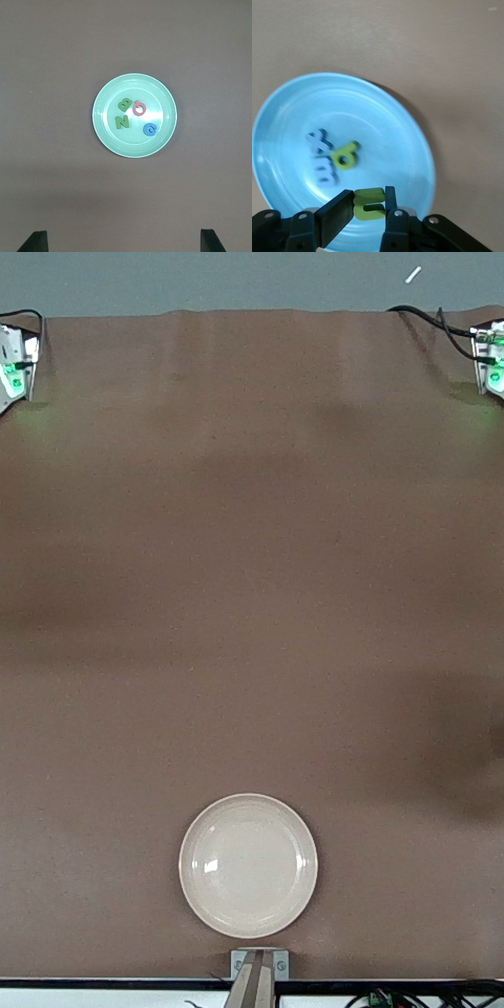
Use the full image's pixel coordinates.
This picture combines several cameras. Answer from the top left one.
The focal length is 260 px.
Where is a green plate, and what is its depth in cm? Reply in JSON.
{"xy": [134, 116], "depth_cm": 62.7}
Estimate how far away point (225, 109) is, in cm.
63.9
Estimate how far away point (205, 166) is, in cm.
63.8
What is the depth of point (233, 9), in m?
0.637
